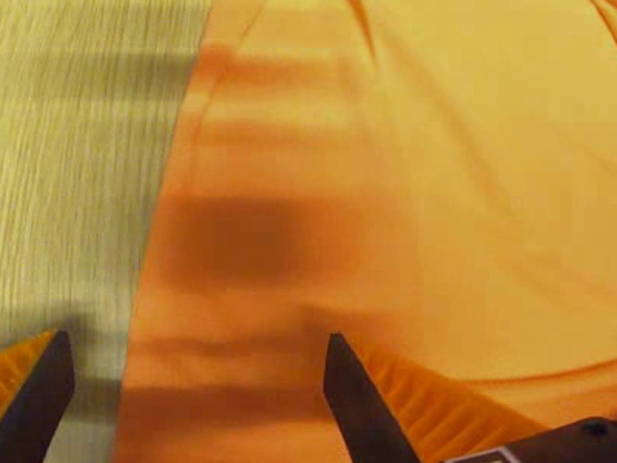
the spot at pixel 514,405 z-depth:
19.3cm.
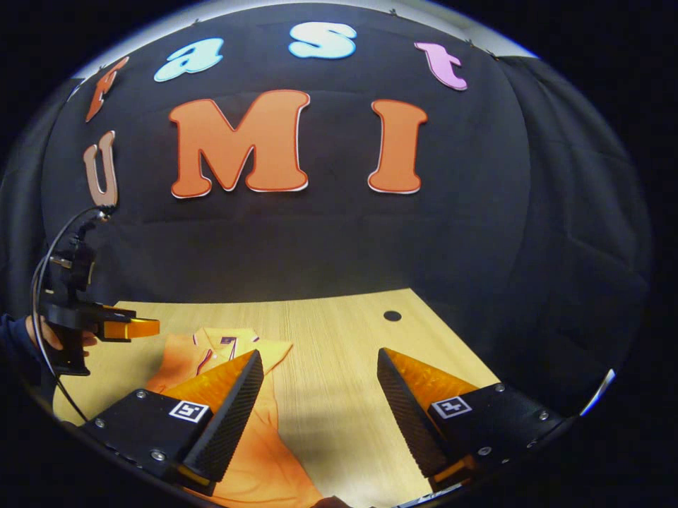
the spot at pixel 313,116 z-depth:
42.2cm.
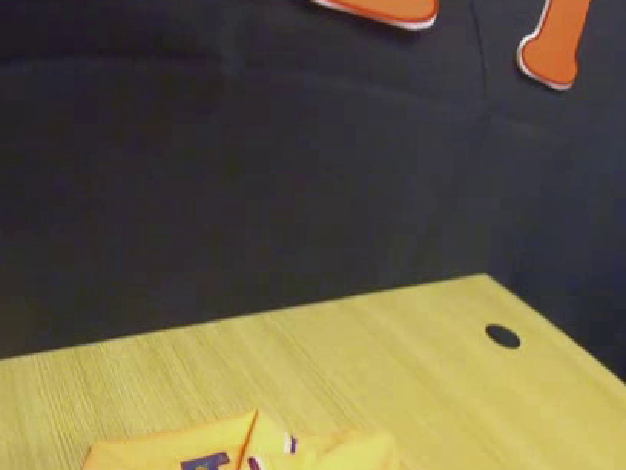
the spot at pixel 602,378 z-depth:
62.7cm.
